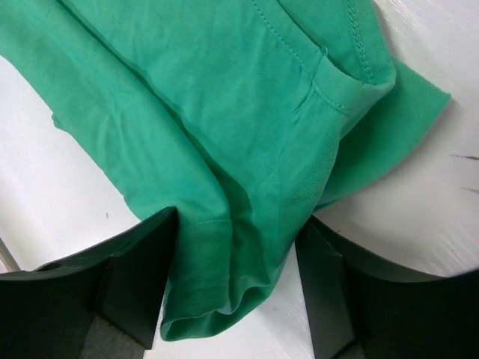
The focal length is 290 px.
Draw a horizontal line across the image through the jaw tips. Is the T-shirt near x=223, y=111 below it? No.
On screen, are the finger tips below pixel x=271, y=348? No.
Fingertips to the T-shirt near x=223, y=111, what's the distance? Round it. The gap between the jaw tips and the T-shirt near x=223, y=111 is about 2 in.
